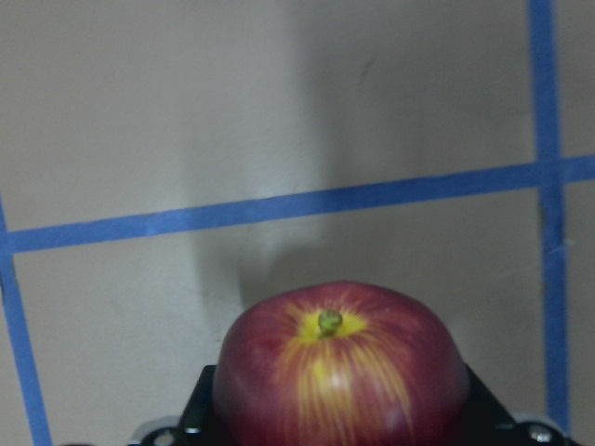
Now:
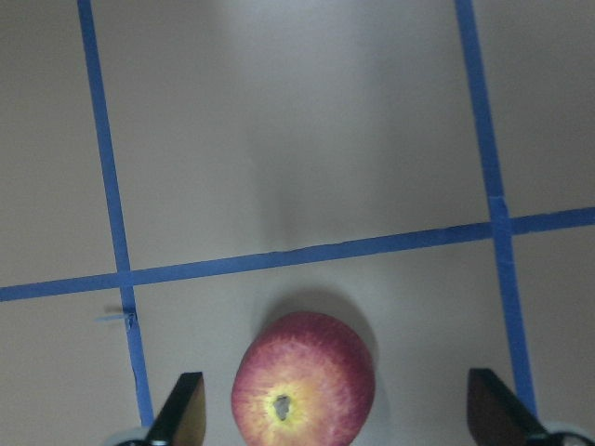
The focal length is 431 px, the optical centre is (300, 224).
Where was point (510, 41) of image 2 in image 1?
out of view
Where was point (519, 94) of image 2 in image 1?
out of view
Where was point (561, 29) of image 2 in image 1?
out of view
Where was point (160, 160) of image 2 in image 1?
out of view
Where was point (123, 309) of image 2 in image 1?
out of view
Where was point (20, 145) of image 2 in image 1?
out of view
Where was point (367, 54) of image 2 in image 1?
out of view
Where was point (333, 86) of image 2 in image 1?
out of view
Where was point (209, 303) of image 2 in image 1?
out of view
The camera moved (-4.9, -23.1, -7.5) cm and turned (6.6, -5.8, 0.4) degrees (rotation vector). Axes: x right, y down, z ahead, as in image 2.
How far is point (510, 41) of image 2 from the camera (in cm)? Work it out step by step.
Match in image 1: out of view, so can't triangulate
Estimated depth ≈ 24.6 cm
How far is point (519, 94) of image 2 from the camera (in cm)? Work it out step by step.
Match in image 1: out of view, so can't triangulate
Estimated depth ≈ 24.6 cm
